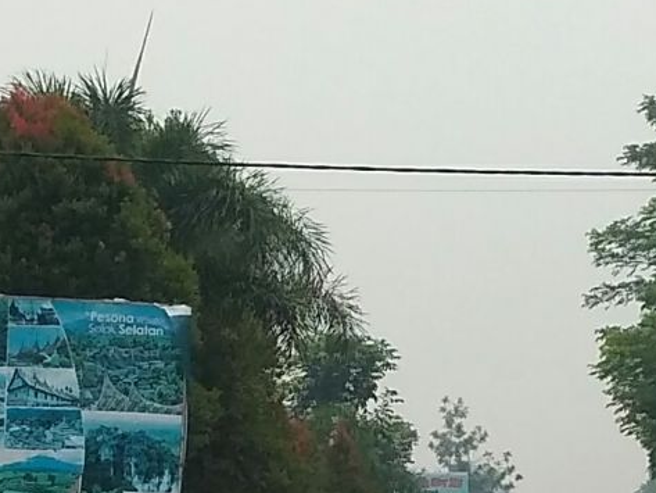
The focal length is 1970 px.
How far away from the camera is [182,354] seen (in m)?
22.3

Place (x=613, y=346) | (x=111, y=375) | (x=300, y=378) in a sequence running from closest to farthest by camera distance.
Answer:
(x=111, y=375) → (x=613, y=346) → (x=300, y=378)

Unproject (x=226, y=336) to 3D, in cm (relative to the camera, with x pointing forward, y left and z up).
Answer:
(2783, 143, -127)

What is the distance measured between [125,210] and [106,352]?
2.21 m

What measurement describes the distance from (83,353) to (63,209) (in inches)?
82.2

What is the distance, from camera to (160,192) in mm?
27718

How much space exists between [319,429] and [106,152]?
30.2 metres

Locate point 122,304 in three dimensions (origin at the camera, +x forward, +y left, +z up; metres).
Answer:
(22.10, 2.30, -0.65)

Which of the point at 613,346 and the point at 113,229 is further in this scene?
the point at 613,346

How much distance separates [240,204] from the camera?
27.7 m

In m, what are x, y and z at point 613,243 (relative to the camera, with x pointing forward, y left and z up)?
(46.53, -6.75, 0.06)

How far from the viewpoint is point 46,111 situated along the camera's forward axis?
23563mm

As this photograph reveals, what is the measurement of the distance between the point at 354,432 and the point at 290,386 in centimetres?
1464

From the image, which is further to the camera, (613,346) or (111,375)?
(613,346)

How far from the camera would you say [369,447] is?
198 feet

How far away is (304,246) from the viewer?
2850cm

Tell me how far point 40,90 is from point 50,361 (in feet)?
15.3

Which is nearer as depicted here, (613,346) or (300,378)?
(613,346)

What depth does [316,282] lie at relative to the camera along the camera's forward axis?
2917 cm

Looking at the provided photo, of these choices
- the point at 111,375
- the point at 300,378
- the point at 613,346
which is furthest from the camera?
the point at 300,378

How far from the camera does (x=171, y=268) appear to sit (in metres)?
24.1

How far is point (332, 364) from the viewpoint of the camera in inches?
2270

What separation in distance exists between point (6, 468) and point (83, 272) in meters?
2.75
